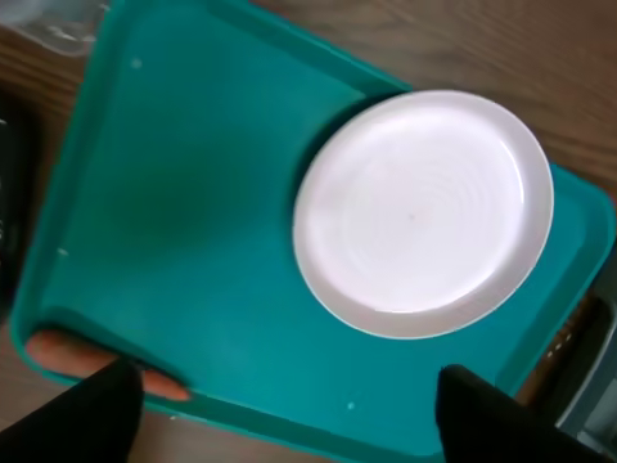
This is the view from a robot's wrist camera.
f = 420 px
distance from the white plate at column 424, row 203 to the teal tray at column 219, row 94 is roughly 169 mm
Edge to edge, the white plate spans 191 mm.
